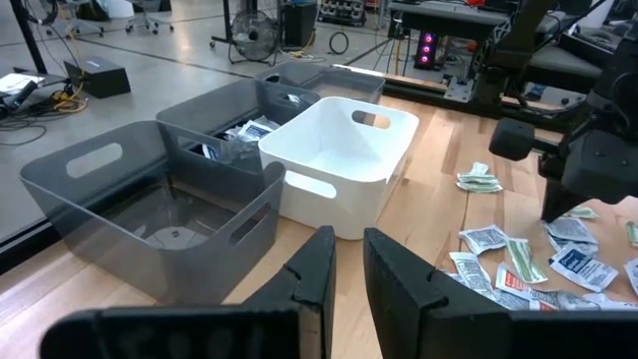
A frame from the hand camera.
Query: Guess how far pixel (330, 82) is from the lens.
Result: Pixel (330, 82) sits about 69.1 centimetres away.
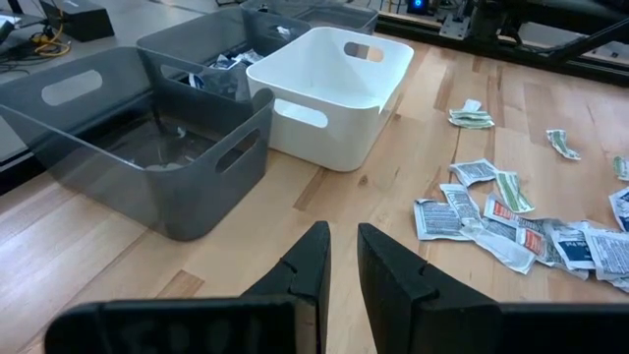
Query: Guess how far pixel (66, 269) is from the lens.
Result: Pixel (66, 269) sits about 23.4 centimetres away.
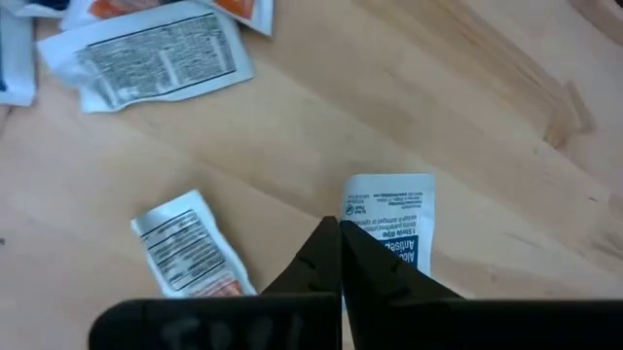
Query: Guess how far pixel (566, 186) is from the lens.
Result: Pixel (566, 186) sits about 17.3 centimetres away.
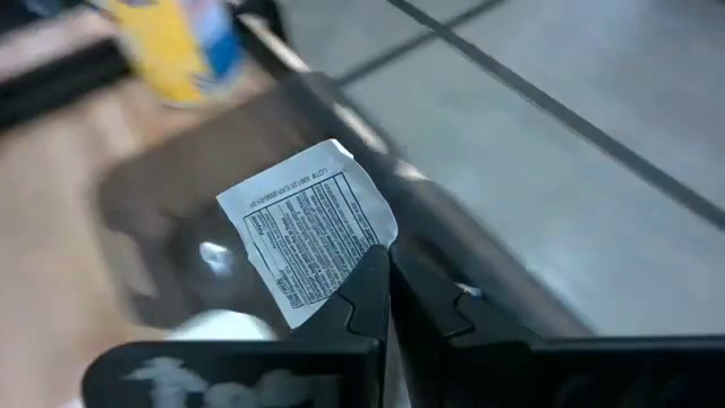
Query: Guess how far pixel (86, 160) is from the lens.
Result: Pixel (86, 160) sits about 38.4 centimetres away.
